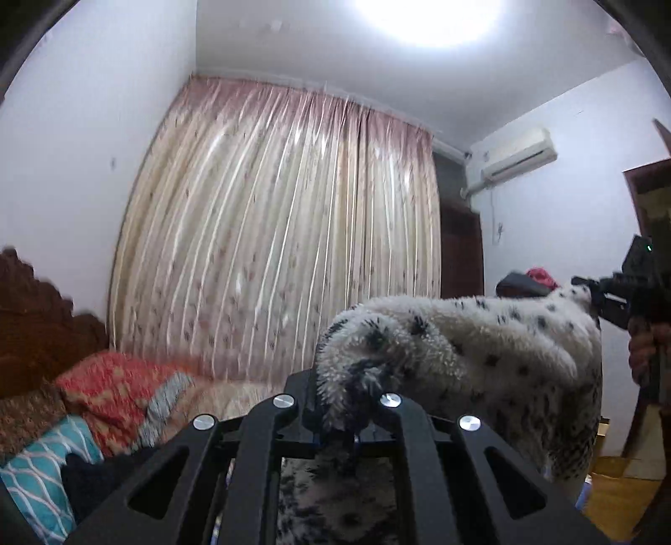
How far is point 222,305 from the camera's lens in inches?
56.83

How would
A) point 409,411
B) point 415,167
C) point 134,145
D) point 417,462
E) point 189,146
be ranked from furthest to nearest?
point 415,167, point 189,146, point 134,145, point 409,411, point 417,462

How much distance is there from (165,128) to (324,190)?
1.367m

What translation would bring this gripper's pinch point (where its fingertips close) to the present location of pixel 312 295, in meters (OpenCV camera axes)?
(-0.144, 0.039, 1.469)

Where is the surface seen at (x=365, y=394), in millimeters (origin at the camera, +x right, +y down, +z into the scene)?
(11, 39, 85)

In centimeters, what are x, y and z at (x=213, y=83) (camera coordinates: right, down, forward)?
(-103.4, -168.4, 150.5)

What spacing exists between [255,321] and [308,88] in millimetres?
1865

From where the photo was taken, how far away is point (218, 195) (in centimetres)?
148.8

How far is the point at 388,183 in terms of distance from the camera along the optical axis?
1.789m

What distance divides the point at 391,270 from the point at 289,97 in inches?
63.29

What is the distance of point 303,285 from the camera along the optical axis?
1.592 m

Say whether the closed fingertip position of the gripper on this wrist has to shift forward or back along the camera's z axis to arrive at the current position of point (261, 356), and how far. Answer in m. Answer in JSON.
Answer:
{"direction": "forward", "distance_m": 1.344}

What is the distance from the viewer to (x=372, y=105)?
1.799 m

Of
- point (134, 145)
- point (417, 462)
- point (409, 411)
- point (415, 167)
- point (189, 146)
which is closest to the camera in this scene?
point (417, 462)

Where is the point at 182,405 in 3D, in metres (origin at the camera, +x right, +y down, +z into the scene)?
(-0.567, 0.449, 0.754)

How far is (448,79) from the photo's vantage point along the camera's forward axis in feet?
4.543

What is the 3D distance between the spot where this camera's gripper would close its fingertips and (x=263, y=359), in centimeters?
147.8

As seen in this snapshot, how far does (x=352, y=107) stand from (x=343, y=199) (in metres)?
0.906

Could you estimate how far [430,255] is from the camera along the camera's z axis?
5.987 ft

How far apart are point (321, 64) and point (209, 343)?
6.956ft

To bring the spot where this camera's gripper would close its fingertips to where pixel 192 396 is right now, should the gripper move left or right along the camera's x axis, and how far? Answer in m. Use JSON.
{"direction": "left", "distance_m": 0.539}

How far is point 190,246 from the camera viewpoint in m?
1.414

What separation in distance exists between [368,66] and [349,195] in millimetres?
1063

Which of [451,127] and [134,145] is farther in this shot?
[451,127]

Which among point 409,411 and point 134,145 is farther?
point 134,145

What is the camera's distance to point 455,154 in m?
2.098
